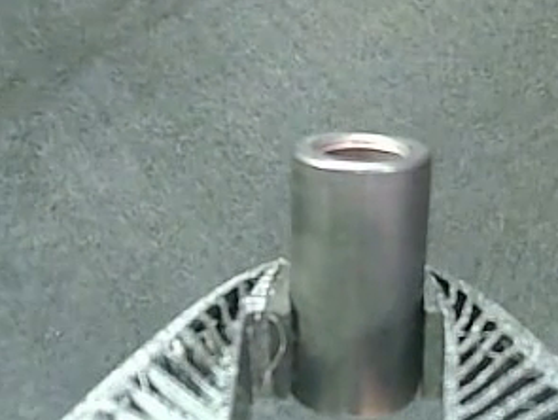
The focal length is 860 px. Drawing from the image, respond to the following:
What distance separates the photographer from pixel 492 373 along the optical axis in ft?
0.34

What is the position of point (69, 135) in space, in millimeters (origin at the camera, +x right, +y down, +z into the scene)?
(-55, -20, 235)

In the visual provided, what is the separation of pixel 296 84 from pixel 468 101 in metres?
0.05

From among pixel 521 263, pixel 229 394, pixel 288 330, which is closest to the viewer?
pixel 229 394

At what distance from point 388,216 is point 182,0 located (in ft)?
0.49

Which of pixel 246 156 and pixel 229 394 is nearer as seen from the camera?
pixel 229 394

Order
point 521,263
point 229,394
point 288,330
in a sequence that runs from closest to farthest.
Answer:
point 229,394
point 288,330
point 521,263

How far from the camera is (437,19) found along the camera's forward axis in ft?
0.78

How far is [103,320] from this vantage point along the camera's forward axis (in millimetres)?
218

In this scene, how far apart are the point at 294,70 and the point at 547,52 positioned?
2.77 inches

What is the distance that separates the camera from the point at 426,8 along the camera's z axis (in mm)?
238

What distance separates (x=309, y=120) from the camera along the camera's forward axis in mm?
230

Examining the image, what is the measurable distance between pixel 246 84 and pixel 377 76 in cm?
3.6

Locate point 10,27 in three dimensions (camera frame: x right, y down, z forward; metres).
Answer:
(-0.075, -0.051, 0.248)

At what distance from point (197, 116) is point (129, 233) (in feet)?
0.12

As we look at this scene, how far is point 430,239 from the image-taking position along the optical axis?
21.7cm

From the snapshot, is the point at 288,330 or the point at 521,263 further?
the point at 521,263

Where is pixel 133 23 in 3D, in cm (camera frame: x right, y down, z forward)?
(-4.1, -5.3, 24.5)

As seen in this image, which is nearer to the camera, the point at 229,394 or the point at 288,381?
the point at 229,394

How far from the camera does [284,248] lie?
0.22 m

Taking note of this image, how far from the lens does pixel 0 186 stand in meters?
0.23

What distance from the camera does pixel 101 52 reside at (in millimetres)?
242
